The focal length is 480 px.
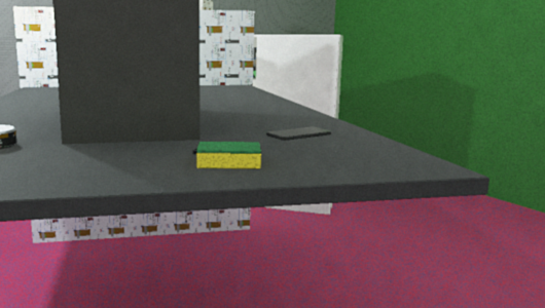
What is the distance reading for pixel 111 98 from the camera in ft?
3.118

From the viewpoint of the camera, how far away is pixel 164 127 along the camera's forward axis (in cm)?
99.6

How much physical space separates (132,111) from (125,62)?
102mm

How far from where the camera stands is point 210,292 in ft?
6.094

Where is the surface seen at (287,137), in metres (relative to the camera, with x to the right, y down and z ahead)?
(0.031, -0.037, 1.044)

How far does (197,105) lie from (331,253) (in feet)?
4.722

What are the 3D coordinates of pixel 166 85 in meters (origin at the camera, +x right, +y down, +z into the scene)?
(-0.221, -0.142, 0.977)

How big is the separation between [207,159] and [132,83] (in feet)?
0.934

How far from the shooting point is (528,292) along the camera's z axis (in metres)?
2.007

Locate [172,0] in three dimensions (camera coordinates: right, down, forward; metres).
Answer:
(-0.201, -0.309, 0.942)

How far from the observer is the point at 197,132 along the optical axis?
1019mm

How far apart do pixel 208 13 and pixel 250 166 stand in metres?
1.555

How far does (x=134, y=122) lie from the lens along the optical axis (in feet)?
3.199

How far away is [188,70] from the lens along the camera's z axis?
0.983 m

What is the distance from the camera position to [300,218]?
105.51 inches

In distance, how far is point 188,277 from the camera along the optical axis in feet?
6.422
